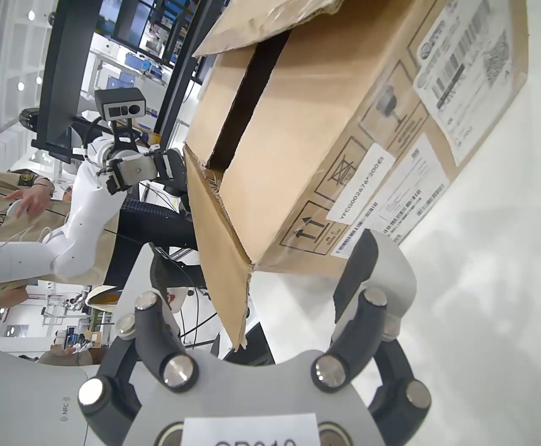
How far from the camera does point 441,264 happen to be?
17.5cm

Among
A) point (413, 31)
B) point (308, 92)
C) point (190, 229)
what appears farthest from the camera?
point (190, 229)

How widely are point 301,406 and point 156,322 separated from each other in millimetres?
52

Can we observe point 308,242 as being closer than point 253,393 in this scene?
No

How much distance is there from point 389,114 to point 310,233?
0.08m

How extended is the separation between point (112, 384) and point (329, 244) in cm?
14.0

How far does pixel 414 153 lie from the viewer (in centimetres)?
13.4

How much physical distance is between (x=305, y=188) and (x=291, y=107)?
0.199 ft

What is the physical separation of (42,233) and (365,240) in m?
0.99

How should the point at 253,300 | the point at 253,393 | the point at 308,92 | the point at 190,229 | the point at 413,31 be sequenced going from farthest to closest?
the point at 190,229 → the point at 253,300 → the point at 308,92 → the point at 413,31 → the point at 253,393

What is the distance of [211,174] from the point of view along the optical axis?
27.3 cm

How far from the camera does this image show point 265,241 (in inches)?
5.20

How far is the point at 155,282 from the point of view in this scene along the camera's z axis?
0.286 ft

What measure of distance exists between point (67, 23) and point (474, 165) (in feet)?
2.82

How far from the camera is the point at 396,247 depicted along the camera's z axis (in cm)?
8.5

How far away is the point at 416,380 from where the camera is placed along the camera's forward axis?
6.4 centimetres

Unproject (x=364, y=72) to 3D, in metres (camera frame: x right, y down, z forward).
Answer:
(0.048, -0.073, 0.094)

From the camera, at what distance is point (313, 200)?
122mm

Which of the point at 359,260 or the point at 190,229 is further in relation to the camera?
the point at 190,229

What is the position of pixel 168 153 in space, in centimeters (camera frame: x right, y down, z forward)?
(-15.9, -11.1, 32.9)

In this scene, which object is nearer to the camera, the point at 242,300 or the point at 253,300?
the point at 242,300

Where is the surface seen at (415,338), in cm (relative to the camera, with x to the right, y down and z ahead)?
(13.8, 10.7, 18.0)

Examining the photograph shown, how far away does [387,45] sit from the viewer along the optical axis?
86 millimetres
